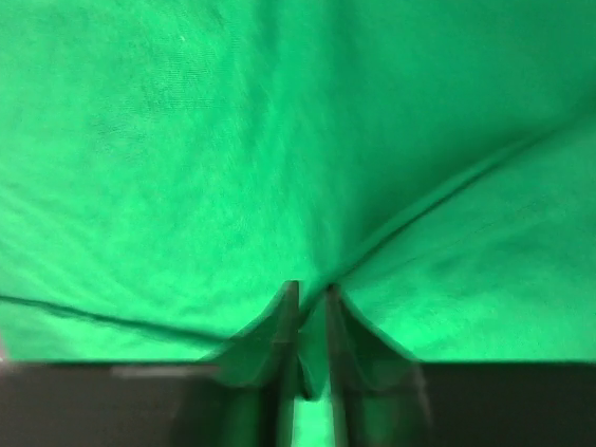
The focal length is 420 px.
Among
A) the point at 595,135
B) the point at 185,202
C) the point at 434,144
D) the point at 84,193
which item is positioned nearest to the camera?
the point at 595,135

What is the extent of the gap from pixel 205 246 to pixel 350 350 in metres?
0.132

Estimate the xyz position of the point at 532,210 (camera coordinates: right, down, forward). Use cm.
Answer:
(6.8, -0.4, 11.7)

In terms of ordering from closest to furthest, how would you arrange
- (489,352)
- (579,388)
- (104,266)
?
(579,388) < (489,352) < (104,266)

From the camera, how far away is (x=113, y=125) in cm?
18.2

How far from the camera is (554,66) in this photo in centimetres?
9.8

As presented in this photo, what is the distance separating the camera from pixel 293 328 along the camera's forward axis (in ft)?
0.349

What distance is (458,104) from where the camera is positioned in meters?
0.113

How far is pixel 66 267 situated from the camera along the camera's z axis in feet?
0.952

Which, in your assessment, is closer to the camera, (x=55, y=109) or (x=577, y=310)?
(x=577, y=310)

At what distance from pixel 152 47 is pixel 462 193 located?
0.117 metres

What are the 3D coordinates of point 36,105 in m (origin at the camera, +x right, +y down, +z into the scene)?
(-0.123, -0.056, 0.200)

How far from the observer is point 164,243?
217mm

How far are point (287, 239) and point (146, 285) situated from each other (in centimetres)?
12.1

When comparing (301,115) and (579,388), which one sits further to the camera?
(301,115)

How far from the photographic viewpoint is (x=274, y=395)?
0.215ft

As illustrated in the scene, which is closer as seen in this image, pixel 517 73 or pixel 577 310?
pixel 517 73

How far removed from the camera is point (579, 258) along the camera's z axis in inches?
4.71

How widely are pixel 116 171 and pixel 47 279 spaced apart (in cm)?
16.9

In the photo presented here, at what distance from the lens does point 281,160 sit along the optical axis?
0.152 m

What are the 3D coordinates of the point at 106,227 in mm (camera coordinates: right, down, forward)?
(-107, 2, 235)

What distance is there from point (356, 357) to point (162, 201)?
144 mm

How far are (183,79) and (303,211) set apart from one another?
64 mm
